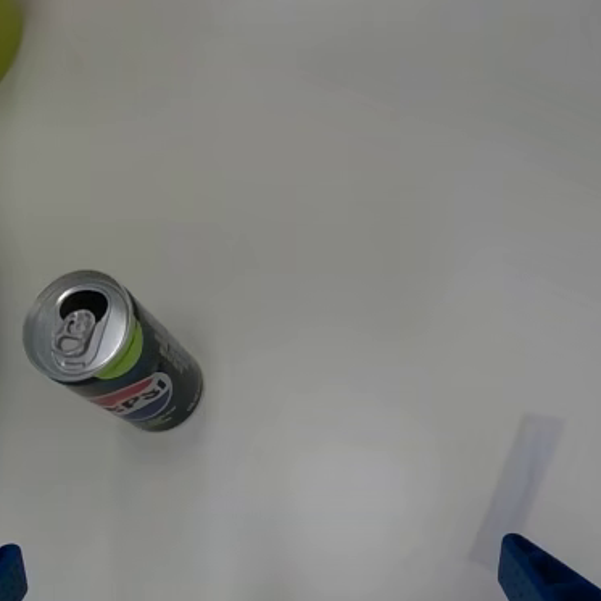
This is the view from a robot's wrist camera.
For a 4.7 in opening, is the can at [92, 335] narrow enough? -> Yes.
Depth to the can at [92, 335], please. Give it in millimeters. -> That's 275 mm.
